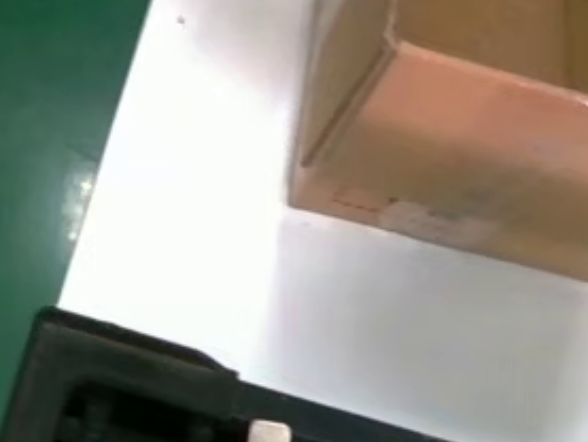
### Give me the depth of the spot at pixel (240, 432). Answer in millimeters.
313 mm

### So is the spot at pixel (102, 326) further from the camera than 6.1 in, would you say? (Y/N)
Y

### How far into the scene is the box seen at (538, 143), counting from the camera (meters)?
0.416 m

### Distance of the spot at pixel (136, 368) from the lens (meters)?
0.299 m

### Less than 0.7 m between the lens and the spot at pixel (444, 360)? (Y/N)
Y

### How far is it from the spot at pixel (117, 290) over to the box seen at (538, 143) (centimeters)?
22.8 cm

